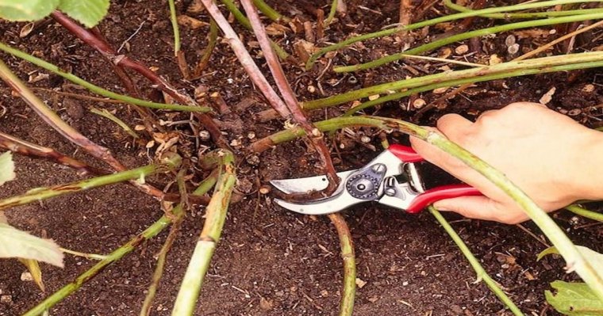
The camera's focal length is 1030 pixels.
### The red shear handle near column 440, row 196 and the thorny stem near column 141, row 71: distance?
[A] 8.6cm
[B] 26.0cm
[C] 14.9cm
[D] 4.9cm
B

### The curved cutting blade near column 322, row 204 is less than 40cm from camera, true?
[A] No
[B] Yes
A

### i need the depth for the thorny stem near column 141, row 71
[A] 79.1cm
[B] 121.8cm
A

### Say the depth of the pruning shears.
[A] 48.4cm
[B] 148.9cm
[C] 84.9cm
C

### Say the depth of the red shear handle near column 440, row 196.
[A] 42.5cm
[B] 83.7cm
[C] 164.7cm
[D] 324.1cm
B

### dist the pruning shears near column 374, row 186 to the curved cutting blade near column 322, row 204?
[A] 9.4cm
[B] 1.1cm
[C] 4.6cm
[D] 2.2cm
C

